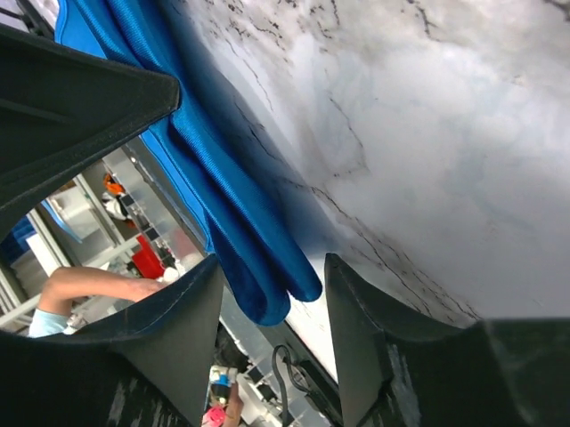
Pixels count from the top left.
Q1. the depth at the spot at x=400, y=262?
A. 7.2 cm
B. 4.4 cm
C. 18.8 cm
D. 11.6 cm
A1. D

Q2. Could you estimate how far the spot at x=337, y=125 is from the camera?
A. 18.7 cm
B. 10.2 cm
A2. B

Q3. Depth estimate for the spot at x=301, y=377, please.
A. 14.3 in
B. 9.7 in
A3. A

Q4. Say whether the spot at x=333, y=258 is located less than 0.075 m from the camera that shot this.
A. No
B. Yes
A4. A

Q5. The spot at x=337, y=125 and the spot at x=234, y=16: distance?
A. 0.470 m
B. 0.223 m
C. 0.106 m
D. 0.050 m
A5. D

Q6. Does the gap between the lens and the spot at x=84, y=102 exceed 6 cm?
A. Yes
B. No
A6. A

